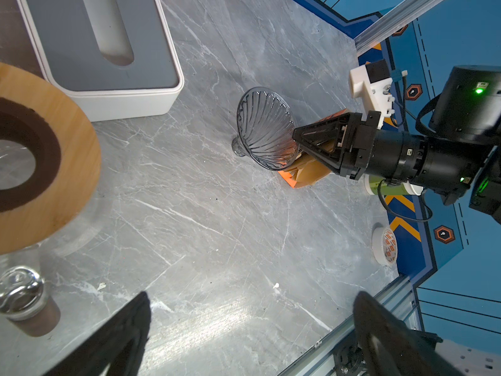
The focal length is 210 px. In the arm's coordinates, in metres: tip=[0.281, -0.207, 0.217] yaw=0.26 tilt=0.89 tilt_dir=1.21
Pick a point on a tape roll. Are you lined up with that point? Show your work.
Tape roll: pixel (13, 107)
Going straight down, the gripper lands at: (152, 262)
Offset right in the picture: about -0.105 m
Offset up in the picture: about 0.095 m
Picture right, in the arm's axes = (cos(yaw), sin(yaw)) = (cos(0.26), sin(0.26)) = (0.966, 0.257)
Picture up, in the arm's axes = (-sin(yaw), cos(yaw)) = (-0.257, 0.966)
Move = offset right * picture right + offset up * picture up = -0.105 * (0.966, 0.257) + 0.095 * (-0.257, 0.966) = (-0.126, 0.065) m
Target = tip + move = (0.281, -0.207) + (-0.126, 0.065) = (0.155, -0.142) m
Distance to move = sqrt((-0.126)^2 + 0.065^2) = 0.142 m
Lined up (within 0.02 m)? 0.142 >= 0.02, so no
